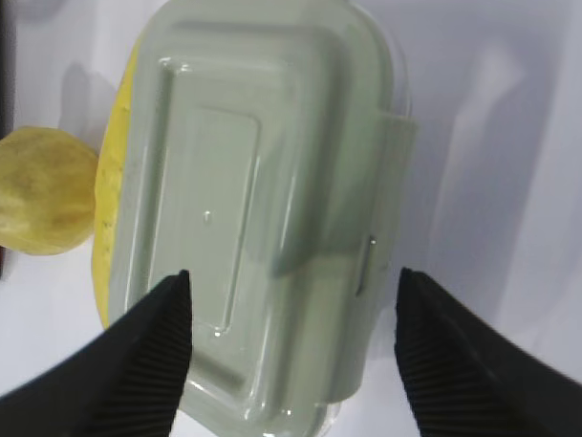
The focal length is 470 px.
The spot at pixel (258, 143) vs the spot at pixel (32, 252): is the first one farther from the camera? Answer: no
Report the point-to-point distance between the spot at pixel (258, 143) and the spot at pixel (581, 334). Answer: Best guess: 11.8cm.
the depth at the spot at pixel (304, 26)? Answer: Depth: 12.9cm.
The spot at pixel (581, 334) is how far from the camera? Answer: Roughly 15.0cm.
